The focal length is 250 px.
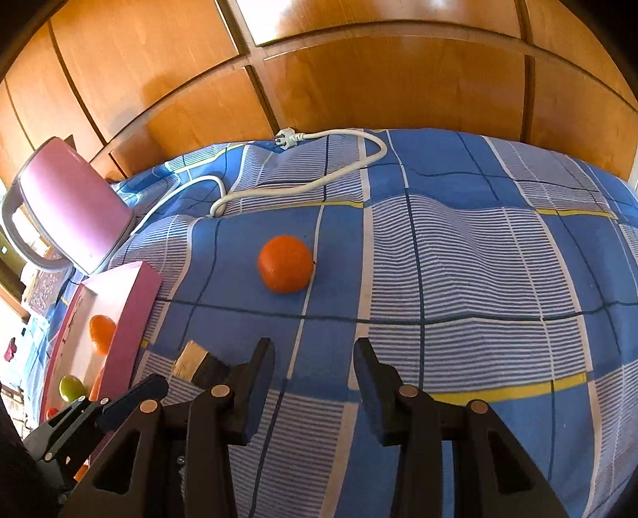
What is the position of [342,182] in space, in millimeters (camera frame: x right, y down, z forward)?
(23, -75, 230)

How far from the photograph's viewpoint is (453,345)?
120 millimetres

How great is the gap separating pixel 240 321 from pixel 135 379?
0.377ft

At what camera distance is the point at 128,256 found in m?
0.255

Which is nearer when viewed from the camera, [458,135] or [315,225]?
[315,225]

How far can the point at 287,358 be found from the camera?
0.141 m

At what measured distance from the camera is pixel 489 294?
13.2 cm

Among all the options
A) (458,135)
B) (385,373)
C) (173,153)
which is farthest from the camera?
(173,153)

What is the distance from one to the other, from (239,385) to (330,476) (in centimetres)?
7.5

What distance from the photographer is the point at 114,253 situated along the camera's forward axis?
0.941 feet

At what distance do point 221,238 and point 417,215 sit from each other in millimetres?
170

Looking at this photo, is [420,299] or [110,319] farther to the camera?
[110,319]

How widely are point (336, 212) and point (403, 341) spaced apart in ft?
0.398

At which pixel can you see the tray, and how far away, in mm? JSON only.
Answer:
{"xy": [131, 319], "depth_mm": 163}

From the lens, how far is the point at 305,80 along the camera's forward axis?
0.877ft

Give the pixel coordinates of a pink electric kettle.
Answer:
(75, 211)

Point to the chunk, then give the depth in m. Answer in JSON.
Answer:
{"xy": [197, 364], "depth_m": 0.121}

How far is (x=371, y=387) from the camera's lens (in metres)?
0.081

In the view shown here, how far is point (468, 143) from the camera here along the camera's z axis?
23.5cm

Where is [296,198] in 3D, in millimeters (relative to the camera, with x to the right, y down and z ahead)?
(-22, -60, 239)
